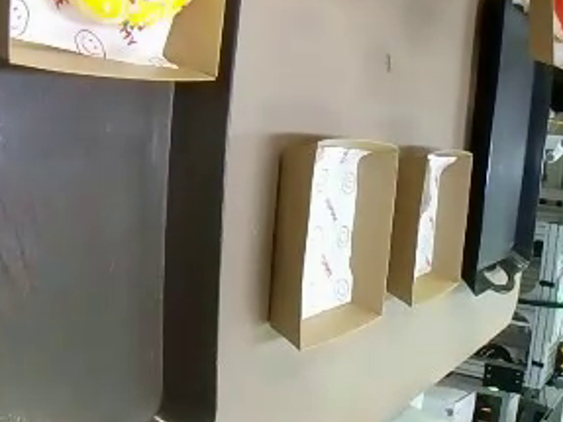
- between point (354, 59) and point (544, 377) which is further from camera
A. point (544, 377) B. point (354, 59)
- A.
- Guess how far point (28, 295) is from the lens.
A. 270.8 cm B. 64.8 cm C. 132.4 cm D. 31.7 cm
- D.
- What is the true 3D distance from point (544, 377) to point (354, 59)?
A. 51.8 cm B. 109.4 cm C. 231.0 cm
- C.
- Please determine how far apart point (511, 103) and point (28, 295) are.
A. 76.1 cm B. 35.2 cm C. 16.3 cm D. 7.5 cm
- A.
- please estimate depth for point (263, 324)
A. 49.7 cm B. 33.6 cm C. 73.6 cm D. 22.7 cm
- A.
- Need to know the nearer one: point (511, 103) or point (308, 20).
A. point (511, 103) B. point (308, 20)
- B.
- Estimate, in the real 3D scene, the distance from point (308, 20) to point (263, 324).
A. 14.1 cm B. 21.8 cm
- B.
